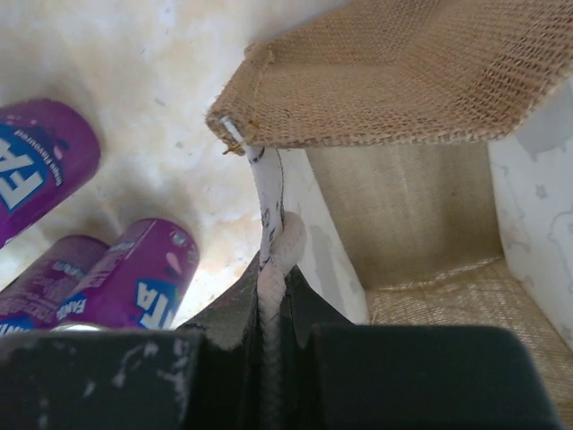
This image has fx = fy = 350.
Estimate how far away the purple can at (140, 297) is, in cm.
22.6
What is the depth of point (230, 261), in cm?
30.1
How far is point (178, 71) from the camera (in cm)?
22.7
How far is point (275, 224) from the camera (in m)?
0.122
